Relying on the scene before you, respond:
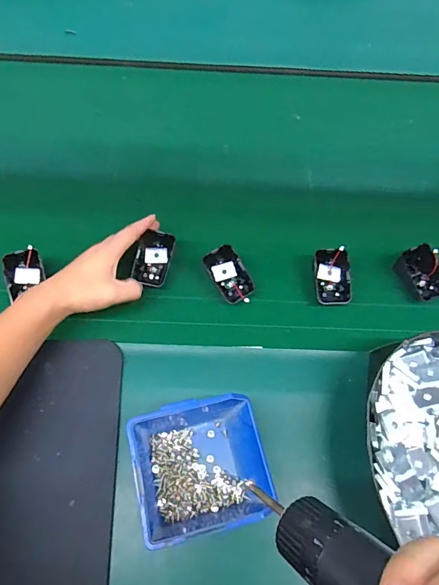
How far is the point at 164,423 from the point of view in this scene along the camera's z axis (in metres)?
0.433

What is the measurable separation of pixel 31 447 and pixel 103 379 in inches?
3.82

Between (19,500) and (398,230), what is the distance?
56.2 cm

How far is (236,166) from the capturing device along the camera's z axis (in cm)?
62.3

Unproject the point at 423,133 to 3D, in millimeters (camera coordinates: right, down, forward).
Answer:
(332, -260, 660)

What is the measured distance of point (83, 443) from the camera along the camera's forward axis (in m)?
0.429

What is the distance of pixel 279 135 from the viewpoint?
0.648 metres

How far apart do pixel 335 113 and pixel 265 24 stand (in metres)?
0.265

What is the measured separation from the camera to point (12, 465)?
0.417 metres

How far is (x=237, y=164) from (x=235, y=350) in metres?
0.302

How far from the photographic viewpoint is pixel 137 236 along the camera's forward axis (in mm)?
494

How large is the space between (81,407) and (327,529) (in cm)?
32.0

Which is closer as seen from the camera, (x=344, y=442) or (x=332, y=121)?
(x=344, y=442)

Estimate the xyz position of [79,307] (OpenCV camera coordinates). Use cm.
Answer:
(-14.9, 1.6, 43.3)

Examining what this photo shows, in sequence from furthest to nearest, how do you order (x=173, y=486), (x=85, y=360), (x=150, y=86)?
(x=150, y=86)
(x=85, y=360)
(x=173, y=486)

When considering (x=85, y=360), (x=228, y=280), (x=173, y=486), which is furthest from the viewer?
(x=228, y=280)

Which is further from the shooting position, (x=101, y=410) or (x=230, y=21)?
(x=230, y=21)

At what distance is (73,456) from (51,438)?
0.102 feet

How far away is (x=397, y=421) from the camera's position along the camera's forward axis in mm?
396

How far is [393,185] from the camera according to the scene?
1.975ft

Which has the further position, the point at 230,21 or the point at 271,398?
the point at 230,21

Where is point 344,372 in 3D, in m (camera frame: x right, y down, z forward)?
(0.146, 0.094, 0.474)

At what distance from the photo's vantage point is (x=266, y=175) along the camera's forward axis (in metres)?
0.616
